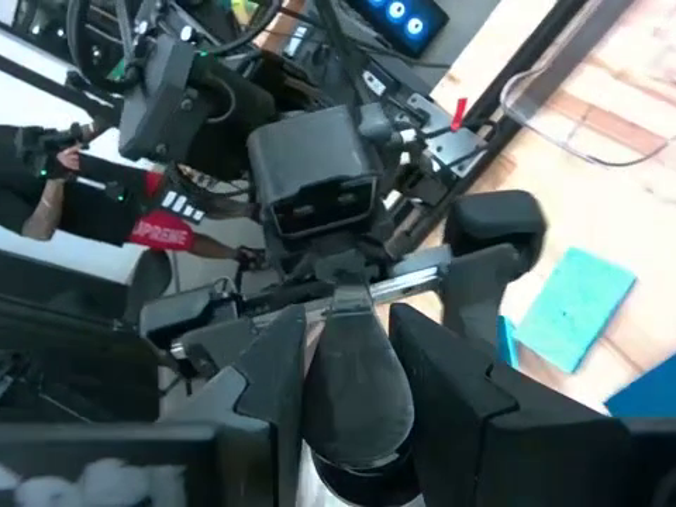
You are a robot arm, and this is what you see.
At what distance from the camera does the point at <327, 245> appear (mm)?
206
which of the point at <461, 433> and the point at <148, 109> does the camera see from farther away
point at <148, 109>
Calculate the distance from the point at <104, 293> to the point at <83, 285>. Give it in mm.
183
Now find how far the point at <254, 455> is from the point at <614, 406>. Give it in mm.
425
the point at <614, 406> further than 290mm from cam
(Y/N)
Y
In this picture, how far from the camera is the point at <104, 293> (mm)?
3270
